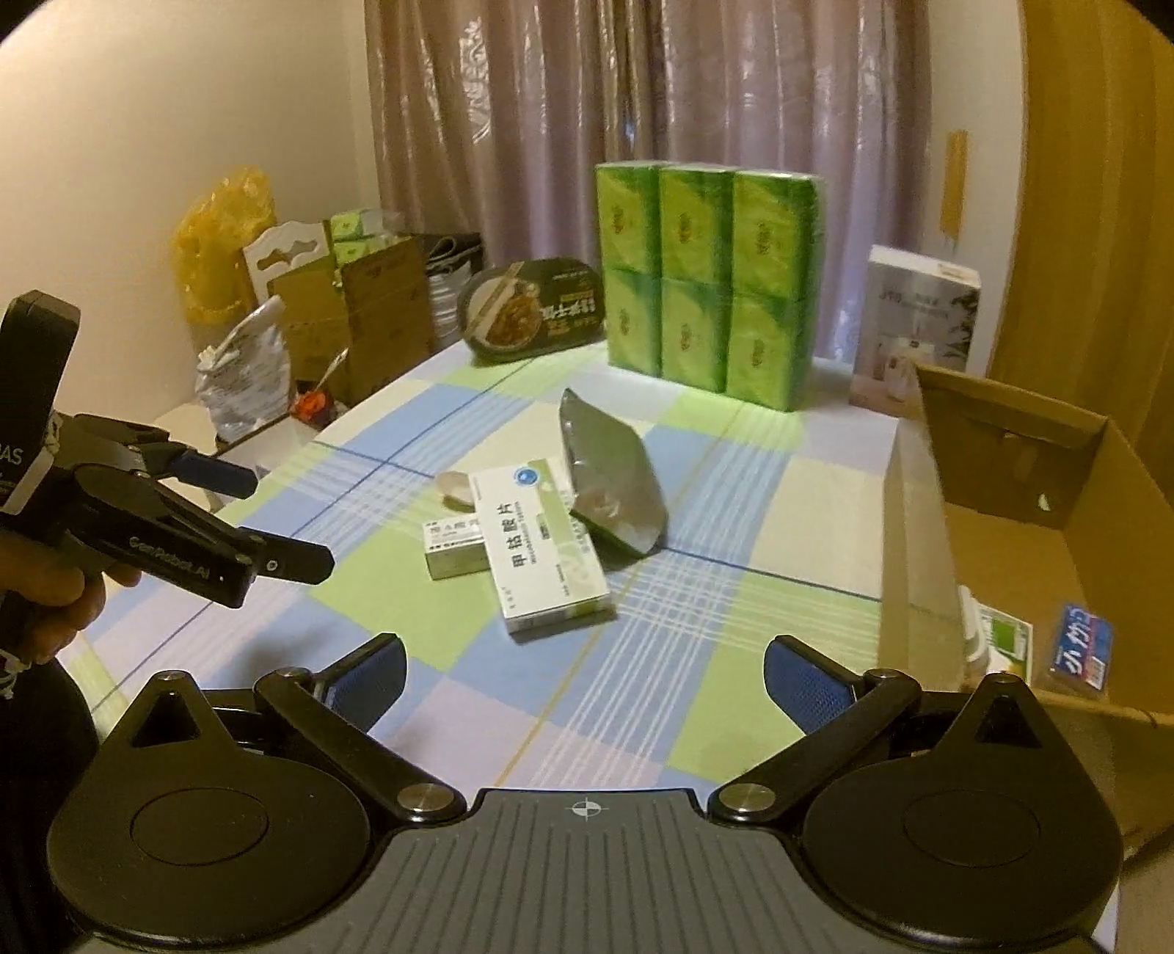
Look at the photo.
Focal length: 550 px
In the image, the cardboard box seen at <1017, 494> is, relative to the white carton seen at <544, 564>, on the right.
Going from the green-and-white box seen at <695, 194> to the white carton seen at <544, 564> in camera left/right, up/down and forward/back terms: 14 cm to the left, 36 cm down and 13 cm back.
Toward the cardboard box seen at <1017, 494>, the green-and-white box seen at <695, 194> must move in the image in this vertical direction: down.
